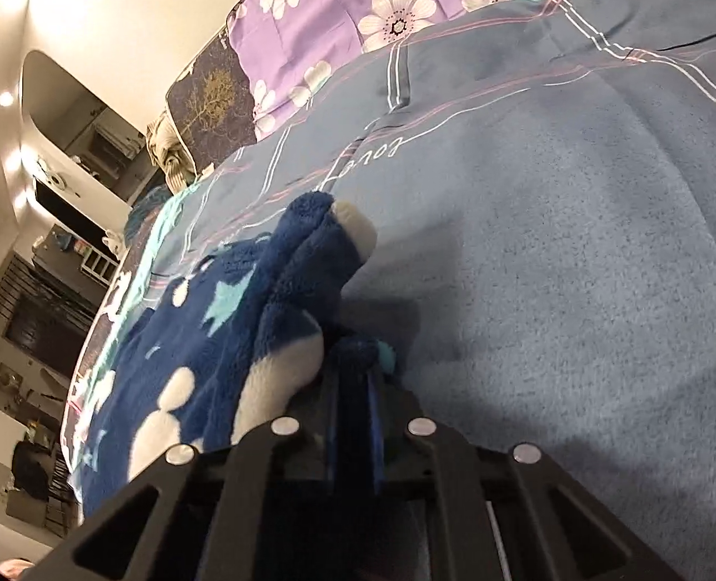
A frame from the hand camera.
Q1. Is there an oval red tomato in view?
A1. no

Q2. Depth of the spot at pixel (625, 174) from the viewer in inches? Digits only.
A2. 3.7

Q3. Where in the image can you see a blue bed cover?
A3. (573, 254)

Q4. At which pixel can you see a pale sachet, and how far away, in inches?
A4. pale sachet not visible

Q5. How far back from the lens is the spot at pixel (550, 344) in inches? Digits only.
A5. 3.7

